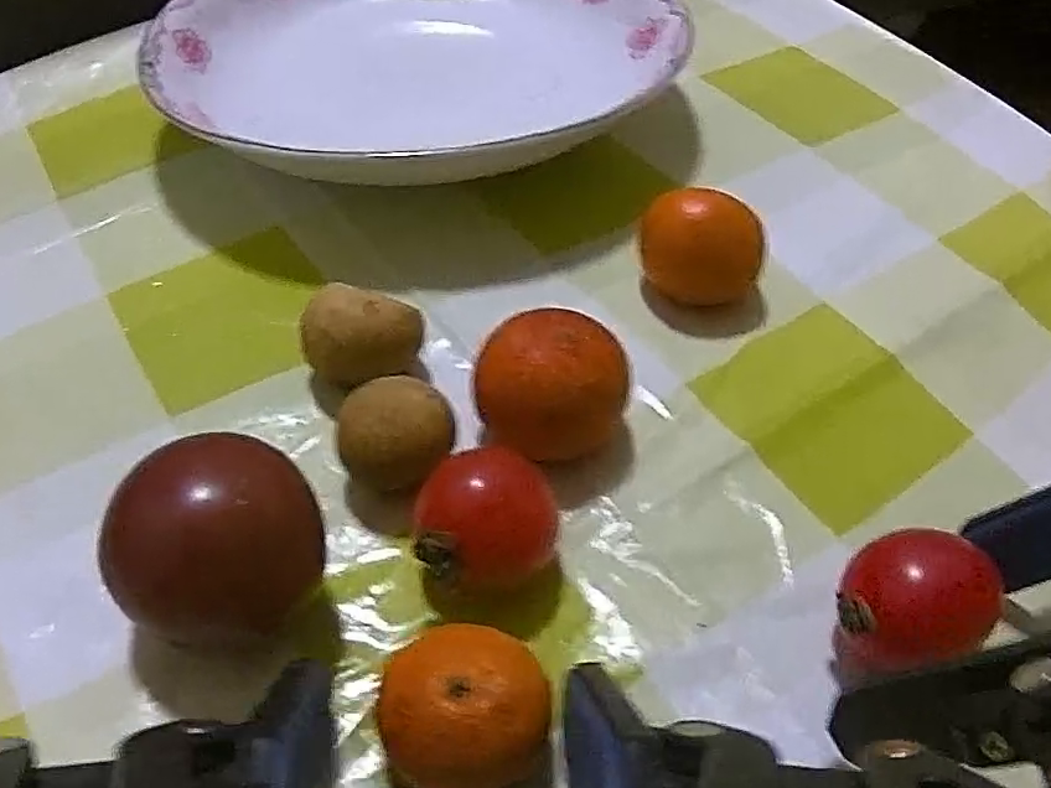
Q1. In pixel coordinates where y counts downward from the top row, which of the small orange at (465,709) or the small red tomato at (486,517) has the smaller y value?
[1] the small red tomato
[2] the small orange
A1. [1]

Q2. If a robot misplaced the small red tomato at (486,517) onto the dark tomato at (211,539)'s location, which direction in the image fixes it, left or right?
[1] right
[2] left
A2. [1]

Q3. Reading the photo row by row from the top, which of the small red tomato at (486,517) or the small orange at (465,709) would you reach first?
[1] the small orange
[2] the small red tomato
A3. [2]

